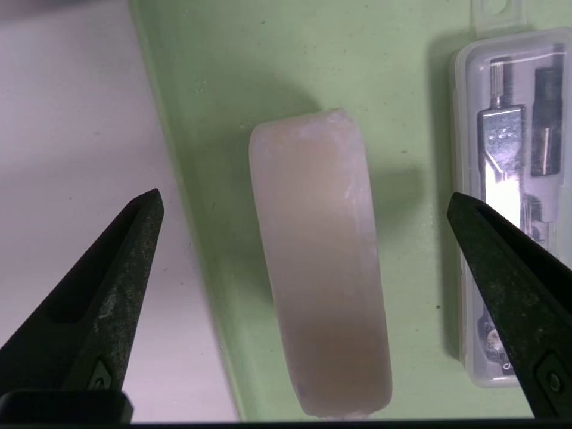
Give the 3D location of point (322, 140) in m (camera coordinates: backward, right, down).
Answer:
(-0.083, 0.008, -0.016)

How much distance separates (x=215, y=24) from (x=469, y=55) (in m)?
0.09

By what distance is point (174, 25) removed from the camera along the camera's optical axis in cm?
13.5

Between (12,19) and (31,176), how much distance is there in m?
0.06

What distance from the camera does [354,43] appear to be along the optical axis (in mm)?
133

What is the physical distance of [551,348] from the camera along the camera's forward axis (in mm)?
78

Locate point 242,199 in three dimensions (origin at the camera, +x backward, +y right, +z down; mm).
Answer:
(-149, -17, -6)

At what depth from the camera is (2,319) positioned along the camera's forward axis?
0.560ft

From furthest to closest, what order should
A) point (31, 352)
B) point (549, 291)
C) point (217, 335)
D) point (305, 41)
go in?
point (217, 335), point (305, 41), point (549, 291), point (31, 352)

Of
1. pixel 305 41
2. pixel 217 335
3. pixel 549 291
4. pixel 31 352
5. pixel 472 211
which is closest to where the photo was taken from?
pixel 31 352

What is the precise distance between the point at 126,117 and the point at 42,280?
0.08m

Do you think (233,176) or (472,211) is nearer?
(472,211)

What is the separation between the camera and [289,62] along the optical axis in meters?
0.14

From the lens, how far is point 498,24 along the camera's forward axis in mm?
129

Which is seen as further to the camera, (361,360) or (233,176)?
(233,176)

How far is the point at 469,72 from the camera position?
12.6cm

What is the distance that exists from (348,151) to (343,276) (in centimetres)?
2.9

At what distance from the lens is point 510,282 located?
9.0 cm

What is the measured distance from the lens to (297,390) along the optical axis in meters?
0.10

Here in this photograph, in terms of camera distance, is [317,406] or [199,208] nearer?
[317,406]

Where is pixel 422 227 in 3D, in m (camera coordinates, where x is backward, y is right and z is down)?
(-0.147, 0.052, 0.005)

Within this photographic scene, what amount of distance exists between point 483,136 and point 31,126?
0.17 meters

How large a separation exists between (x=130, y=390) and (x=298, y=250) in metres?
0.14
